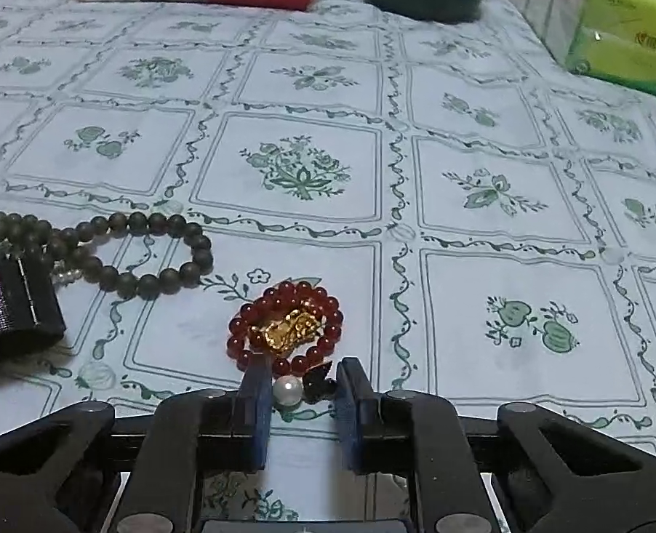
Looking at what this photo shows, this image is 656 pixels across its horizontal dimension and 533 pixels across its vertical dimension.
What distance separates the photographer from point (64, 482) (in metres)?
0.063

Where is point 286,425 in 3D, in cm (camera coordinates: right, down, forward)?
(-1.2, 4.7, 15.5)

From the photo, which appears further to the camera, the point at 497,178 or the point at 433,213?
the point at 497,178

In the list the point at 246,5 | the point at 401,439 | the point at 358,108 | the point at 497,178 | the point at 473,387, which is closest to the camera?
the point at 401,439

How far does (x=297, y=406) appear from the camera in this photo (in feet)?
0.524

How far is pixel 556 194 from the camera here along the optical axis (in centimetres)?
25.7

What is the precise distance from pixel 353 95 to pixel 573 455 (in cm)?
26.2

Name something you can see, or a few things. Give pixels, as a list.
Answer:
- white pearl (285, 389)
- red bead bracelet (287, 327)

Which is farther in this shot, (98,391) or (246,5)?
(246,5)

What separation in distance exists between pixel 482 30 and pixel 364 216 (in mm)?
313

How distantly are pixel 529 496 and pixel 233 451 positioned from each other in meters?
0.047

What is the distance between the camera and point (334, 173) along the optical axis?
25.0 centimetres

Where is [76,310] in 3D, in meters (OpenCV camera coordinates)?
(-0.088, 0.016, 0.175)

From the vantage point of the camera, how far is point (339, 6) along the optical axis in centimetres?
44.4

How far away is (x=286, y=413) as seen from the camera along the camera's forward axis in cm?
15.7

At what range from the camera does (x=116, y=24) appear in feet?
1.210

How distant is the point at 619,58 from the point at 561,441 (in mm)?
425

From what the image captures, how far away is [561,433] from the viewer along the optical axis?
3.15 inches
